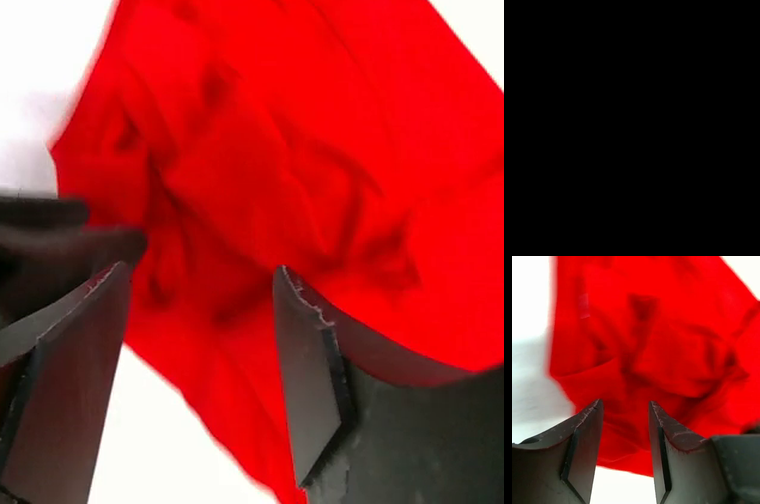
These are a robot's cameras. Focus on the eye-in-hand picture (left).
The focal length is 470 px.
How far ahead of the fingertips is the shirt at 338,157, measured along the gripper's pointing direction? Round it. Moving straight along its axis, the tool tip reaches the level of the shirt at 338,157 after 10 cm.
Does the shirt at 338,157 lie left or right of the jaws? With respect to the fingers, the shirt at 338,157 is located on the right.
